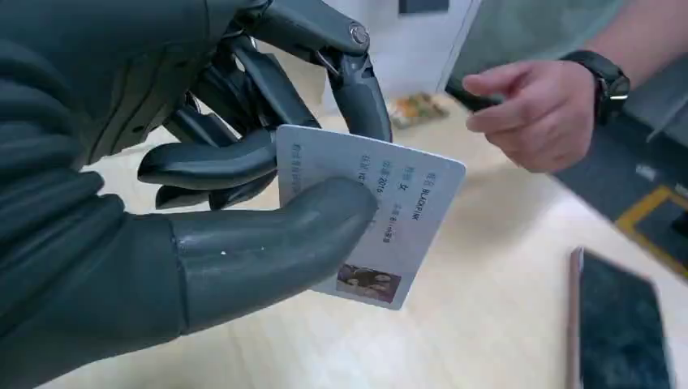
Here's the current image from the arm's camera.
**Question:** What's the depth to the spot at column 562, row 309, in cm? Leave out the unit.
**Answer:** 29.5

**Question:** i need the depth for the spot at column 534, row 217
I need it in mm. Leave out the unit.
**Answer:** 370

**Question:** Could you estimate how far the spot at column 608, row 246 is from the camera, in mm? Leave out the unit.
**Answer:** 359

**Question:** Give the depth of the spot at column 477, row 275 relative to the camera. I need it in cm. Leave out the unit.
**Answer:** 30.4

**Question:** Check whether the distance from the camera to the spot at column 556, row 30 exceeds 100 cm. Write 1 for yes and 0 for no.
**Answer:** 0

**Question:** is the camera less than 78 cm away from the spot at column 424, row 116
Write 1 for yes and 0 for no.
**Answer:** 1

